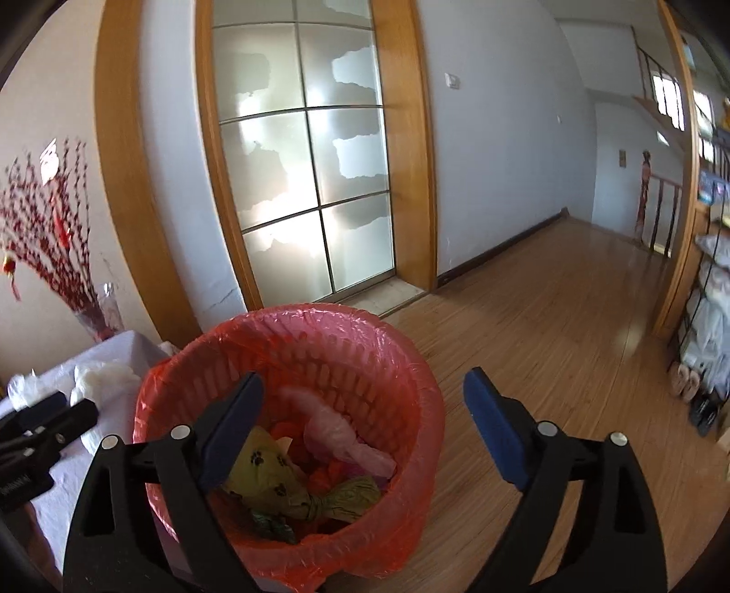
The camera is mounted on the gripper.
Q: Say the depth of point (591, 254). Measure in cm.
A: 189 cm
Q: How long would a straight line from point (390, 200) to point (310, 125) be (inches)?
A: 25 in
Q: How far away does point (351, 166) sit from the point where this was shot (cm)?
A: 135 cm
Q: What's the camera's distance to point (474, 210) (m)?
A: 1.61 m
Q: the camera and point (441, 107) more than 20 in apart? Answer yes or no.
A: Yes
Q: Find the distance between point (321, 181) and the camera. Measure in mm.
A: 1289 mm
